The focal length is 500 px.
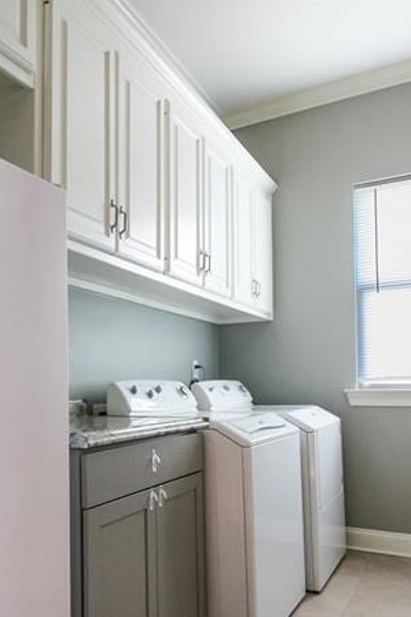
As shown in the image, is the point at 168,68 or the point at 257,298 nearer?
the point at 168,68

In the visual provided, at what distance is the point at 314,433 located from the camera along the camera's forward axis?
2411 mm

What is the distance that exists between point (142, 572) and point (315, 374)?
6.80 ft

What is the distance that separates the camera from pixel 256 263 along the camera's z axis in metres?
3.16

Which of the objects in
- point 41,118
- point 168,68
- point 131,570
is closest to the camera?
point 131,570

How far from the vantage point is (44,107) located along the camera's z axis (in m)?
1.57

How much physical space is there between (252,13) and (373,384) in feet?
6.70

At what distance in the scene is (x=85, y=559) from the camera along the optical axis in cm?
116

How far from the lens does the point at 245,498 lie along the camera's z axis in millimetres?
1759

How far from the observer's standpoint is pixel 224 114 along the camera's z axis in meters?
3.57

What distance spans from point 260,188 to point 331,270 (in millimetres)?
672

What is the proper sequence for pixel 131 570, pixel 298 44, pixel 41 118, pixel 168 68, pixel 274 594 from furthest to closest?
pixel 298 44, pixel 168 68, pixel 274 594, pixel 41 118, pixel 131 570

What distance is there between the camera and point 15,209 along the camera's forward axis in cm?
98

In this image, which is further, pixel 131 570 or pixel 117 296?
pixel 117 296

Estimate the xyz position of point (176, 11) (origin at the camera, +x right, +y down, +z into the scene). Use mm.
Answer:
(-152, -1342, 2576)

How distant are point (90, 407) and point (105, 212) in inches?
32.2

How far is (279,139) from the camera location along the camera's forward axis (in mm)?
3538

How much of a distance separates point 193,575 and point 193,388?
1.11 m

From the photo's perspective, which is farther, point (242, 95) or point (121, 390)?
point (242, 95)

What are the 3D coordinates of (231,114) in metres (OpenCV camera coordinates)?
(0.15, -1.23, 3.58)

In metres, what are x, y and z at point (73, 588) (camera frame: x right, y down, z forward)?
(-0.33, 0.71, 1.15)

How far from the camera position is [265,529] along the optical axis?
1.83m

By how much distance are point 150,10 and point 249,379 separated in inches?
82.5
